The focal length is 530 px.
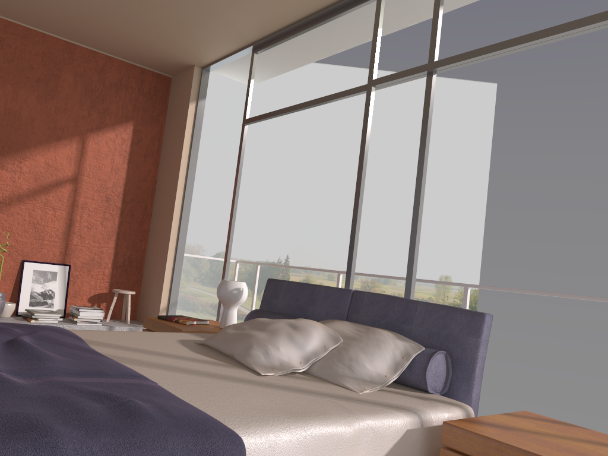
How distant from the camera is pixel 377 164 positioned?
22.9m

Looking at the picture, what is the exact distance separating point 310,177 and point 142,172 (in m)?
17.0

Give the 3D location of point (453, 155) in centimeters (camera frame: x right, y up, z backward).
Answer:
(649, 314, -2289)

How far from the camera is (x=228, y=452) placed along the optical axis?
1348 mm

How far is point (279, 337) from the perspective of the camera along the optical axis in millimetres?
2449

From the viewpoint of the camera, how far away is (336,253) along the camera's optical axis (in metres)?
22.5

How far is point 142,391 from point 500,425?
4.03ft

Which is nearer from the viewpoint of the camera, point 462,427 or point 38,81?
point 462,427

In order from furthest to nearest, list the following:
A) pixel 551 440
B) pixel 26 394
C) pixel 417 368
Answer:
pixel 417 368 → pixel 551 440 → pixel 26 394

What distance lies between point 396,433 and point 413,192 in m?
21.5

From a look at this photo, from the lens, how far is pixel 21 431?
1.13 m

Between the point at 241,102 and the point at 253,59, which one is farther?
the point at 241,102

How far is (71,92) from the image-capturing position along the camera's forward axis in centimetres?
556

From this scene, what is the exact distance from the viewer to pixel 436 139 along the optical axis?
904 inches

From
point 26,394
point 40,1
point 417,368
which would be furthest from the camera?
point 40,1

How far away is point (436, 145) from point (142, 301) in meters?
19.1

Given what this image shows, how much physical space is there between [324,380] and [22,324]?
5.05 ft

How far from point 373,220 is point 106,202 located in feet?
57.9

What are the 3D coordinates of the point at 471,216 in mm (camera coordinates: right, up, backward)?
(7212, 498, -22640)

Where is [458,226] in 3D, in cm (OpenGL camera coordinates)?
(664, 6, -2261)

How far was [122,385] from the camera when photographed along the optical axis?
168 cm

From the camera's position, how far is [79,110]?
5607 millimetres

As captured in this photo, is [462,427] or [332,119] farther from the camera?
[332,119]
